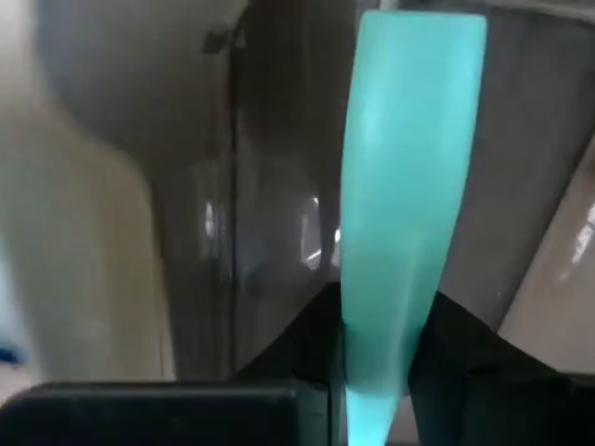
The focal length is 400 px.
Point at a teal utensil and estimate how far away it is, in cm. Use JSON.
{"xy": [420, 48], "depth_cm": 5.7}
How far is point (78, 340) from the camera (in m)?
0.163
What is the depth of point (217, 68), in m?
0.114
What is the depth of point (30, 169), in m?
0.123
